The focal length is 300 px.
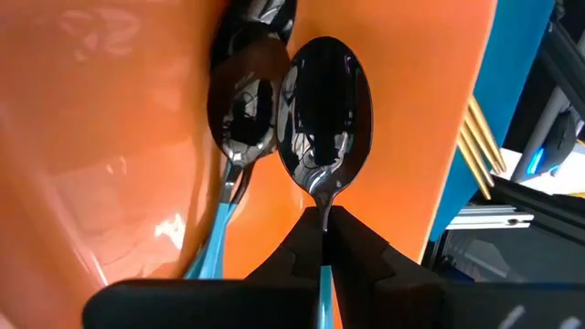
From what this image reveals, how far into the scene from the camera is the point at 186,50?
4.59 inches

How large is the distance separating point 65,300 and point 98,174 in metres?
0.057

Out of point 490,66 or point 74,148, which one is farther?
point 490,66

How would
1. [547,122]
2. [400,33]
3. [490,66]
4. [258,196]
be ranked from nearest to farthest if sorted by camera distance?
[400,33]
[258,196]
[490,66]
[547,122]

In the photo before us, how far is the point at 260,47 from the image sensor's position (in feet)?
0.372

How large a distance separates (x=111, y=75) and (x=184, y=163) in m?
0.046

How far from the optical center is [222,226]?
0.502 feet

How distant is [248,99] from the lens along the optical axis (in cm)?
11.6

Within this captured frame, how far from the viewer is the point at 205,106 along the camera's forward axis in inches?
5.14

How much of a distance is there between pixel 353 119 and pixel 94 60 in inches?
3.49

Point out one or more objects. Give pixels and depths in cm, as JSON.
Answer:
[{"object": "dark-bowled spoon", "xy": [324, 109], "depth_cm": 10.0}]

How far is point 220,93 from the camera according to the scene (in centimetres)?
11.7

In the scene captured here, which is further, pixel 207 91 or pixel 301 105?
pixel 207 91

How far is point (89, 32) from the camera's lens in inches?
3.70

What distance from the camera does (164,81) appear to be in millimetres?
116

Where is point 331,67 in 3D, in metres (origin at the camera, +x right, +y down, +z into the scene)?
(0.012, -0.033, 0.098)

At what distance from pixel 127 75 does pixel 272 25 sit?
0.057m

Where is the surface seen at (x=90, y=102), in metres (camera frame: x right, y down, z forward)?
(-0.071, -0.022, 0.101)
